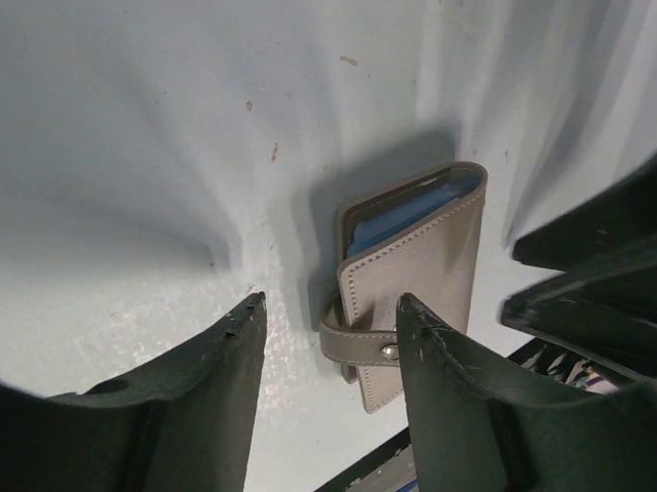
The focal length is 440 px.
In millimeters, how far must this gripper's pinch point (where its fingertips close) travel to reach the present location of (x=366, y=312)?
31

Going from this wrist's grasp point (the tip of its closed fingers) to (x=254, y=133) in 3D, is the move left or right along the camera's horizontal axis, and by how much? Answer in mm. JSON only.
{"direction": "left", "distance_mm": 23}

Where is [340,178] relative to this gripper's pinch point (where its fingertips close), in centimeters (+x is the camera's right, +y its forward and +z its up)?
(0.4, 1.2, 4.4)

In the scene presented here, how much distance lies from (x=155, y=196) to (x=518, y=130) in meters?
0.168

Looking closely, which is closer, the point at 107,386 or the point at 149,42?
the point at 107,386

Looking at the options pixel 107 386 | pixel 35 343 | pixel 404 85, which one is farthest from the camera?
pixel 404 85

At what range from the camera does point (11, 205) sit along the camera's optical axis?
0.107 metres

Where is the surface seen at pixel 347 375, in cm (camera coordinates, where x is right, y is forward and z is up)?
(0.9, 21.7, -6.4)

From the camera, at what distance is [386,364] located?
0.595 ft

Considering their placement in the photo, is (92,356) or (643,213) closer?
(92,356)

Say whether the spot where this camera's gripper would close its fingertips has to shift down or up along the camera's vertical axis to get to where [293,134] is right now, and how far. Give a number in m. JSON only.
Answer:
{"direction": "up", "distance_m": 0.055}

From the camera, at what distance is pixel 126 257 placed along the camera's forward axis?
0.130m

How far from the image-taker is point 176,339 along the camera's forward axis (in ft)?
0.507

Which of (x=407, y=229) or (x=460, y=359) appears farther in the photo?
(x=407, y=229)

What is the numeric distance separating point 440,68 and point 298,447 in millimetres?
194

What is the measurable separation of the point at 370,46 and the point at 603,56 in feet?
0.494

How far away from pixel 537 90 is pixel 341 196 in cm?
11.2

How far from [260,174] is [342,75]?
0.041 metres

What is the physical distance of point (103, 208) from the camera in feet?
0.391

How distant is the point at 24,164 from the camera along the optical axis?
10.4 centimetres

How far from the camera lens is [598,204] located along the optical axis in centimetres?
22.2

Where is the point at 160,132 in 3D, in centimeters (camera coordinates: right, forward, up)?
(-4.5, 11.8, 3.0)

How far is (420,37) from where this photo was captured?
5.93 inches

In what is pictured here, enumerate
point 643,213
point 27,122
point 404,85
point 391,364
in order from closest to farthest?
point 27,122, point 404,85, point 391,364, point 643,213

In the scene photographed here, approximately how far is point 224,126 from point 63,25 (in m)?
0.044

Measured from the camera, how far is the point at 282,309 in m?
0.177

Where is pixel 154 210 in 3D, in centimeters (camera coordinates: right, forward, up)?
(-5.0, 12.8, 1.0)
